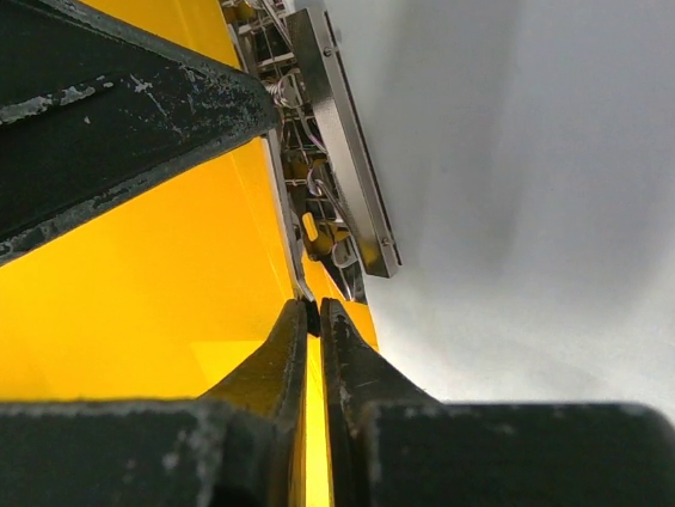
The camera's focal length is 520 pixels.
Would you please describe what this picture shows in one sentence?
A close-up wrist-camera view shows dark gripper fingers near a bright yellow object and a silver metal assembly with wire-like parts, beside a plain grey surface.
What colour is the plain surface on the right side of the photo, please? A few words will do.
Light grey
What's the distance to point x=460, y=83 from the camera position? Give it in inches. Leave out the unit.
4
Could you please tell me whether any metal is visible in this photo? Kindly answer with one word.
Yes
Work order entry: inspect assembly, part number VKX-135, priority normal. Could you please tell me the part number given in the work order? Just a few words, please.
VKX-135
